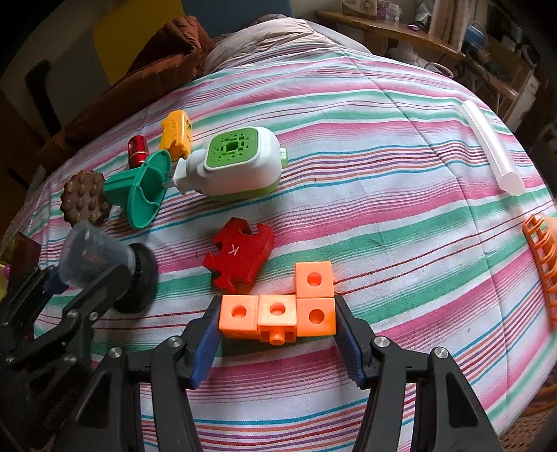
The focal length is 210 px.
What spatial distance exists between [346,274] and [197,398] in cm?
12.5

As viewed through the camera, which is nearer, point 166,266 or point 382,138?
point 166,266

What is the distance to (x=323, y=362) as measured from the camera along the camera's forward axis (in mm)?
106

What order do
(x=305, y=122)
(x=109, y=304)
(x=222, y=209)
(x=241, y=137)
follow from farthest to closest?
(x=305, y=122) > (x=222, y=209) > (x=241, y=137) > (x=109, y=304)

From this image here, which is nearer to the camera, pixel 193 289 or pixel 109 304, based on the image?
pixel 109 304

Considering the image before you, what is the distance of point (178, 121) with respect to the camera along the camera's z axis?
0.179 metres

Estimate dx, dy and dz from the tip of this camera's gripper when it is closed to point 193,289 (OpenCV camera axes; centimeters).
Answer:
(-5.8, -0.4, 0.6)

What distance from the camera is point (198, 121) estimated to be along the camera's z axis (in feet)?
0.685

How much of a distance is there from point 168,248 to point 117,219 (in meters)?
0.084

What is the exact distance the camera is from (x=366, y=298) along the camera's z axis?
119 millimetres

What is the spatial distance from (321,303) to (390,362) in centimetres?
4.9

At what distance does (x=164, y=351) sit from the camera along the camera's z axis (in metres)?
0.068

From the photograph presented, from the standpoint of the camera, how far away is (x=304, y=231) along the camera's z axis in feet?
0.466

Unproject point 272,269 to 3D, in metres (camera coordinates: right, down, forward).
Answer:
(-0.003, 0.017, 0.134)

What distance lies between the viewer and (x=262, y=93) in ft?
0.703

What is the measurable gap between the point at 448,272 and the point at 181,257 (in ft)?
0.642

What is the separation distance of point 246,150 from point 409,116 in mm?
199

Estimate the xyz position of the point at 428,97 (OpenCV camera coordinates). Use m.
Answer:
(0.218, -0.209, 0.195)

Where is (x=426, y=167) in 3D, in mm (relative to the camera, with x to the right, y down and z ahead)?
(137, -68, 151)

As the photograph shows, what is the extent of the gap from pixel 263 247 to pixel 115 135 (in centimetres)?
32.8

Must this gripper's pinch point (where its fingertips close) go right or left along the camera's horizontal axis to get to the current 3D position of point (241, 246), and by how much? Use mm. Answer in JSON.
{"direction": "left", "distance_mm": 23}

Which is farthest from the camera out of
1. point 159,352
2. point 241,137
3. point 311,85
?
point 311,85

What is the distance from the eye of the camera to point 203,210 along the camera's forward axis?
0.524ft

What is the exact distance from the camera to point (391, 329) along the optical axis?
0.108m

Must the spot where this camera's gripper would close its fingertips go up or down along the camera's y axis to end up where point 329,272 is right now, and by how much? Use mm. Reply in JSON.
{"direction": "up", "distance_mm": 20}

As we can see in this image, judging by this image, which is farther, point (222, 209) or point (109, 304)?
point (222, 209)

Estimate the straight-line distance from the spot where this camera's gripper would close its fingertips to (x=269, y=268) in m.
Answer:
0.022
